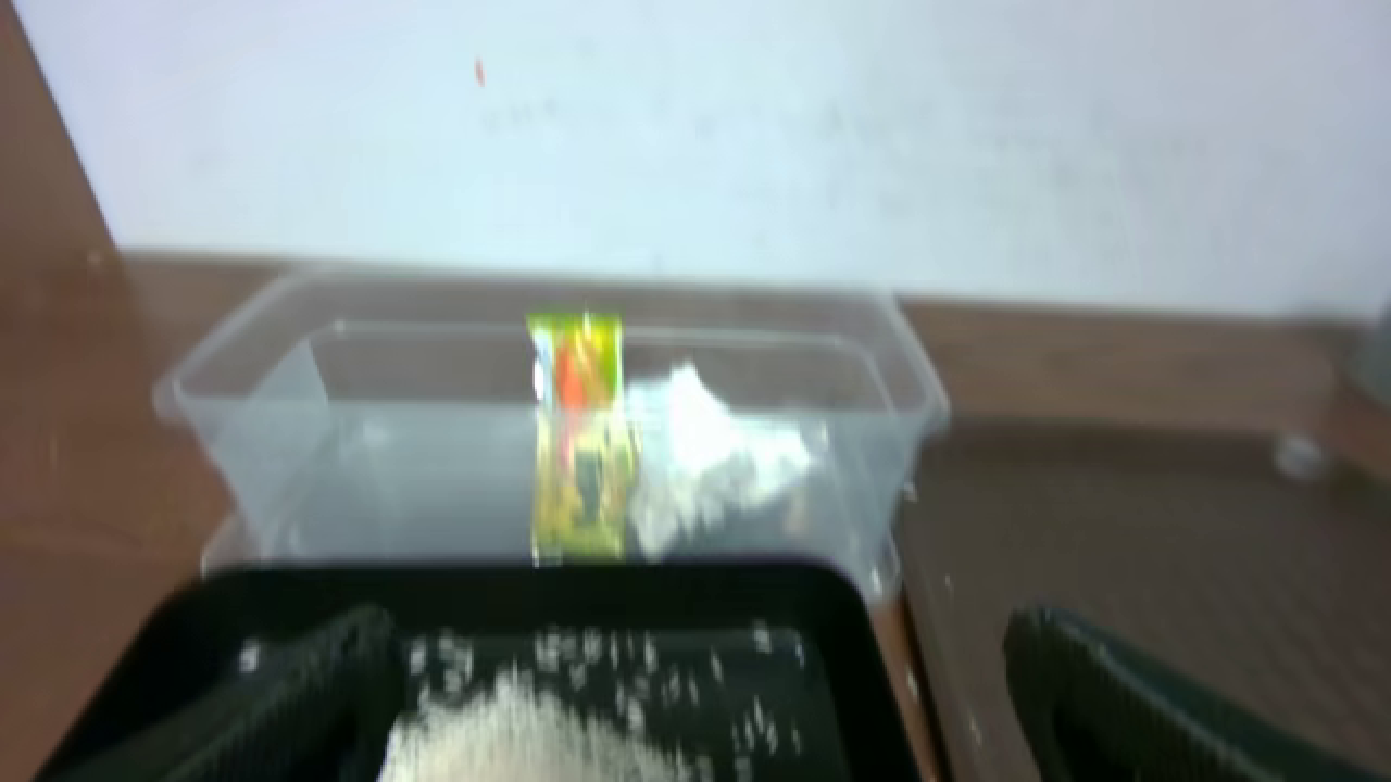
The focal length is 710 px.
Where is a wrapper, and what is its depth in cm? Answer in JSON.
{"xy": [579, 435], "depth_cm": 27.6}
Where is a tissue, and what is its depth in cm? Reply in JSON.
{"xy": [707, 470], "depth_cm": 29.0}
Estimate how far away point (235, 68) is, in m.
0.56
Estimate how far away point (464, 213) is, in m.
0.61
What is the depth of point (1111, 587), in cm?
34.5
